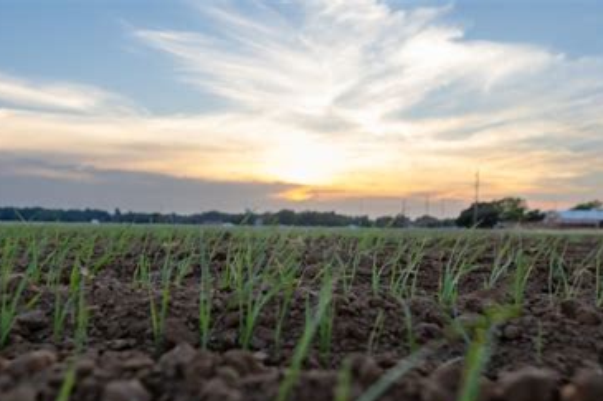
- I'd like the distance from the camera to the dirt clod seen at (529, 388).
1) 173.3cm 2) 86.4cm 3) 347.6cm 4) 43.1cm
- 4
